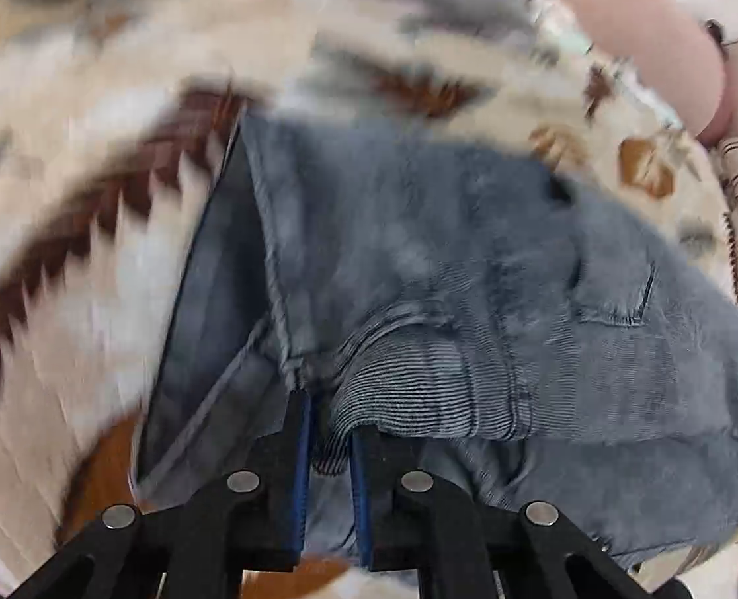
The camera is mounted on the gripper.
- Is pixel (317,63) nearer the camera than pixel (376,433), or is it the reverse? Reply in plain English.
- Of pixel (376,433) and pixel (317,63), the one nearer the lens is pixel (376,433).
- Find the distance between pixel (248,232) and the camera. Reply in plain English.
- The image puts pixel (248,232) at a depth of 16.5 centimetres.
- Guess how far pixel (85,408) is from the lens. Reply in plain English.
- The image puts pixel (85,408) at a depth of 12.7 centimetres.
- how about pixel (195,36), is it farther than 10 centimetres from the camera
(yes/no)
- Yes
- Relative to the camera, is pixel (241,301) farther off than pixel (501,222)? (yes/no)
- No
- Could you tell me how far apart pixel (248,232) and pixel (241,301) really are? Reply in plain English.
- The distance from pixel (248,232) to pixel (241,301) is 3.2 centimetres.
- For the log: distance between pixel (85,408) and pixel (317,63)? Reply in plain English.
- The 3D distance between pixel (85,408) and pixel (317,63) comes to 25.3 centimetres.
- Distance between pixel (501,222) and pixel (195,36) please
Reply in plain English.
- A straight line from pixel (501,222) to pixel (195,36) would be 23.3 centimetres long.
